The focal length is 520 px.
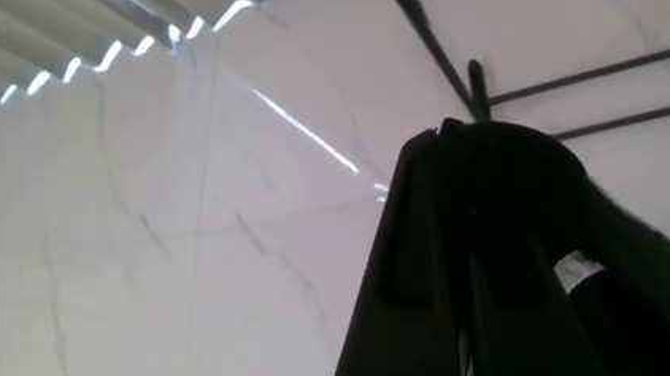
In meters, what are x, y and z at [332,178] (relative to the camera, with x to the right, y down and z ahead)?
(-0.002, -0.027, 1.451)

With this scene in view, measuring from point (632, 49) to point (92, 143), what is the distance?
1.808 metres

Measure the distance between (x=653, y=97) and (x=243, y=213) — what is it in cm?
113.1

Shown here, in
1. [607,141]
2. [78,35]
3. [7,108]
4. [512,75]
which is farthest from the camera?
[7,108]

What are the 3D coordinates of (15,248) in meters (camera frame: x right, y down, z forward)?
(-1.144, 0.214, 2.009)

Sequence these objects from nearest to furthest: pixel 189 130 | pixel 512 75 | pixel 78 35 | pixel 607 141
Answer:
pixel 607 141, pixel 512 75, pixel 189 130, pixel 78 35

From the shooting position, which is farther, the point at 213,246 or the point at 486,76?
the point at 213,246

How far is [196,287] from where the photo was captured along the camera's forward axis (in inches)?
61.43

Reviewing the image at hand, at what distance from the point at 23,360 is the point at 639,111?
1975 mm

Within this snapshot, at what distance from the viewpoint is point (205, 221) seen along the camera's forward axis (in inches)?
63.79

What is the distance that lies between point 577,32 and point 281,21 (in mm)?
951

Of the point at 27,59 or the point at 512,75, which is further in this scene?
the point at 27,59

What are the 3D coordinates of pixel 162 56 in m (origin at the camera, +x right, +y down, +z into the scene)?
(-0.629, -0.489, 1.961)

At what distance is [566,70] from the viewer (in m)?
1.211

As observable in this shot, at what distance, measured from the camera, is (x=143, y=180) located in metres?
1.804

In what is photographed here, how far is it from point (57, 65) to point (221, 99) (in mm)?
869

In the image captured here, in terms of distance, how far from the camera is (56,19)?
1.918 m

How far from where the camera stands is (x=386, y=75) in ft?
4.813

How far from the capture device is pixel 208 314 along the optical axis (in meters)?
1.509

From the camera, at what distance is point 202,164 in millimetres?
1702

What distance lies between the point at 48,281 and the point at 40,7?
93.7 centimetres

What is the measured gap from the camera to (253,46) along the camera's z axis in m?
1.758
